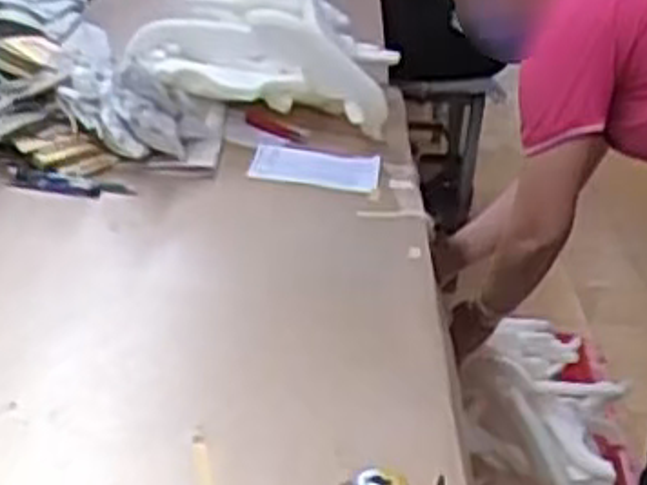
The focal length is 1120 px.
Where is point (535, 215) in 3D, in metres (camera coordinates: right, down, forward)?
(0.265, -0.033, 1.435)

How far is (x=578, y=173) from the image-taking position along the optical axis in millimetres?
1410

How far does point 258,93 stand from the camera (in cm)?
131.7

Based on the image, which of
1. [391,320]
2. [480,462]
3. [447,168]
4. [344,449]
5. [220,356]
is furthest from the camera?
[447,168]

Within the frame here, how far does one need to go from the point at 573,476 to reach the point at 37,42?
95.7 cm

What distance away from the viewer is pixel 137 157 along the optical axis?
1208 mm

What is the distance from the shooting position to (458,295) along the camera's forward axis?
5.214ft

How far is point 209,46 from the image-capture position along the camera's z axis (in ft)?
4.16

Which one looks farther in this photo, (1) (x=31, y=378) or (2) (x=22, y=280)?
(2) (x=22, y=280)

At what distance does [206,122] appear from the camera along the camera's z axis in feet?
4.26

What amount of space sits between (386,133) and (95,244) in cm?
46.1

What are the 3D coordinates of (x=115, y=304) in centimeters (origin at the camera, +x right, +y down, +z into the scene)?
(-17.3, 5.1, 91.4)

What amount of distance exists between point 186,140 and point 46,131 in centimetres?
16.0

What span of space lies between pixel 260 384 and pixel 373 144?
60.5 cm

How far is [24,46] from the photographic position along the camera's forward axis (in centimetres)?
143.2

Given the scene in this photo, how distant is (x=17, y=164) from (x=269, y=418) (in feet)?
1.69

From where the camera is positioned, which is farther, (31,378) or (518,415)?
(518,415)

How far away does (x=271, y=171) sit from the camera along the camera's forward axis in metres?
1.26

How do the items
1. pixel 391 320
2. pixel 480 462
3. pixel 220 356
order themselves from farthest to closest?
pixel 480 462, pixel 391 320, pixel 220 356

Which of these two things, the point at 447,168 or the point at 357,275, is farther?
the point at 447,168

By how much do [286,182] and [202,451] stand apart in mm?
531

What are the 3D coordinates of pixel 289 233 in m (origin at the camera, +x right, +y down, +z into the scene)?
(-0.033, -0.009, 1.091)

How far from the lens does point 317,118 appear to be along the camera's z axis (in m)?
1.40
